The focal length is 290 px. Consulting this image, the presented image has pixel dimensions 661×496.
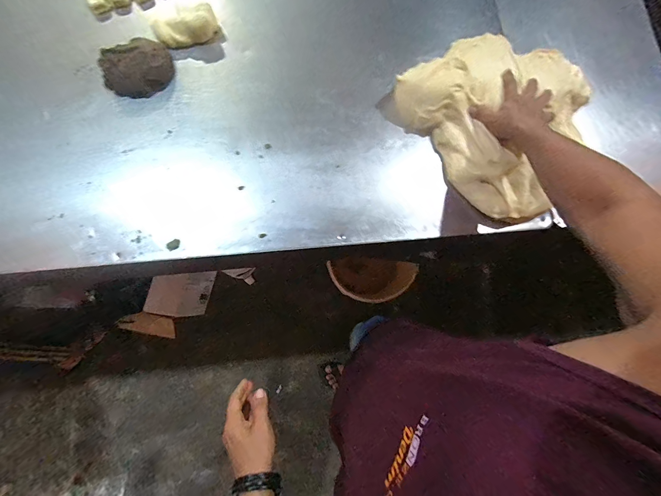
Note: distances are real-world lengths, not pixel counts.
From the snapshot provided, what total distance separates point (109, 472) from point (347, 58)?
1.697 meters

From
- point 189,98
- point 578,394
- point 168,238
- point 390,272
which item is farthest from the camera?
point 390,272

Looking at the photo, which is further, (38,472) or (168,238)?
(38,472)

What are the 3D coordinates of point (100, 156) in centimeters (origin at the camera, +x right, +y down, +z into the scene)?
(-44.7, -17.8, 55.6)

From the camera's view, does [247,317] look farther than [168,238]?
Yes

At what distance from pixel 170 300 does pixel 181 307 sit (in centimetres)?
5.3

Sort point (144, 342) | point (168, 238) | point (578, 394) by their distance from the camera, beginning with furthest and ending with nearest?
point (144, 342) → point (168, 238) → point (578, 394)

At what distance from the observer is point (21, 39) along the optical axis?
65.7 cm

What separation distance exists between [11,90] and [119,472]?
136.6 centimetres

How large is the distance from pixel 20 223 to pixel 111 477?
1194 mm

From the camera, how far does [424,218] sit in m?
0.549

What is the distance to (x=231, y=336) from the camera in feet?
4.202

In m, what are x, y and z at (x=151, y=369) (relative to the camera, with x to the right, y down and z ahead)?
(-0.762, 0.519, 1.214)

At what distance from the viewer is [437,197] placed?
545mm

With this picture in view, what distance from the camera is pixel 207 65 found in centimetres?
61.2

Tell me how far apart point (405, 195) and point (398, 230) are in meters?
0.072

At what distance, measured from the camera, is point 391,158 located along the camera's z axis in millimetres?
571

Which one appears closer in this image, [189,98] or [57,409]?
[189,98]

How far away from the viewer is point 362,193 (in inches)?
21.88

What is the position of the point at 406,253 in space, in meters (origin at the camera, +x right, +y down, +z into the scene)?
(0.271, 0.019, 1.015)

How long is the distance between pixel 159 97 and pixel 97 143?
152 millimetres

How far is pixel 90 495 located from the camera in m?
1.157

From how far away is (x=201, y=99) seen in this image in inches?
23.44
